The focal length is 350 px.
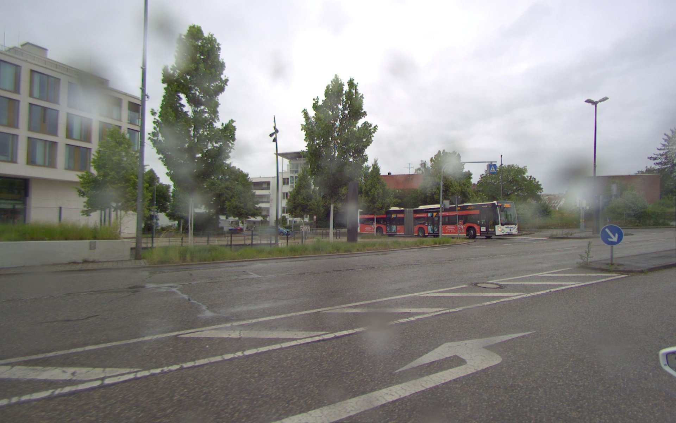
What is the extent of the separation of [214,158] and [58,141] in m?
35.9

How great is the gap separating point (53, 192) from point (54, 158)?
3908 mm

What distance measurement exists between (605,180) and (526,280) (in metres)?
88.6

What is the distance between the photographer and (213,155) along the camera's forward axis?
12.5 metres

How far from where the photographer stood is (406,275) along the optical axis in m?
8.60

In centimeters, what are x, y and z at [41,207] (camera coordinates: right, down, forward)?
(-3219, -63, 3731)

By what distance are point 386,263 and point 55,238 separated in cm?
946

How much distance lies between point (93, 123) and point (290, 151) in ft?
129

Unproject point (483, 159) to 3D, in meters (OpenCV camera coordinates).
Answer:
(12.58, -4.58, 30.42)

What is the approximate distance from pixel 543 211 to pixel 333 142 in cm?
4550

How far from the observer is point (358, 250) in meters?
14.3

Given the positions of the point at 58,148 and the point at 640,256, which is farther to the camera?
the point at 58,148

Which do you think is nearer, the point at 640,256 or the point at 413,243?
the point at 640,256

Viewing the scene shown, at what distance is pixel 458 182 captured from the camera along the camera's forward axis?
49299 millimetres

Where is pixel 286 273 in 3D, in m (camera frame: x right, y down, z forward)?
(-1.34, 1.41, 8.62)

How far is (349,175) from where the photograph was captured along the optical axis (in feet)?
55.5

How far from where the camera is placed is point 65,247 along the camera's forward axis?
386 inches

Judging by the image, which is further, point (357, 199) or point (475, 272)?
point (357, 199)

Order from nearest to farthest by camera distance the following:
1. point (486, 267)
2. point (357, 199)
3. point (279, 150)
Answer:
1. point (486, 267)
2. point (357, 199)
3. point (279, 150)

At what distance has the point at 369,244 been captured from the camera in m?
16.5

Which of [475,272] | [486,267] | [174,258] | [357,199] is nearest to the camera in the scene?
[475,272]

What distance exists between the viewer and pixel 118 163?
67.0 ft

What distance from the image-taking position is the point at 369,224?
130 ft
